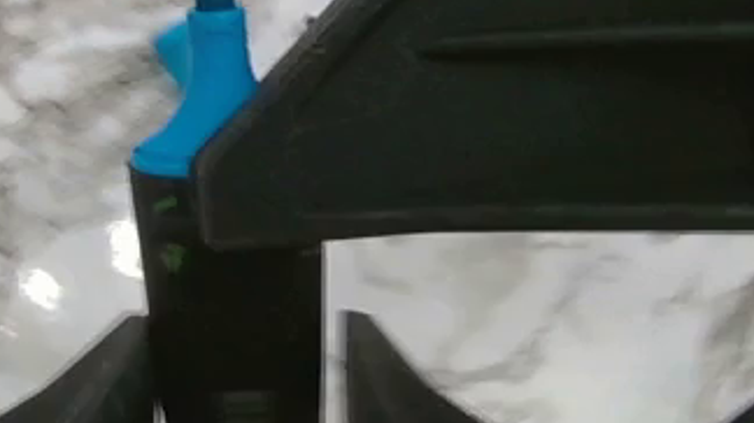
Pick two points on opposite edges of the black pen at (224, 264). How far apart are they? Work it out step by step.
Actual size ~ 2.6 cm
Edges: (145, 274), (320, 254)
Apparent size = sqrt((320 - 145)**2 + (274 - 254)**2) = 176 px
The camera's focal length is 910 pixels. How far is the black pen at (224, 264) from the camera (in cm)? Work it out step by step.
Distance from the camera = focal length * actual size / apparent size = 910 * 2.6 / 176 = 13.4 cm
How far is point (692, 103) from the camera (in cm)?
11.7
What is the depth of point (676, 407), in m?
0.420
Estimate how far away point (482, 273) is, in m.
0.401
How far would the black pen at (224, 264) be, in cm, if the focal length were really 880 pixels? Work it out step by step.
Distance from the camera = focal length * actual size / apparent size = 880 * 2.6 / 176 = 13.0 cm
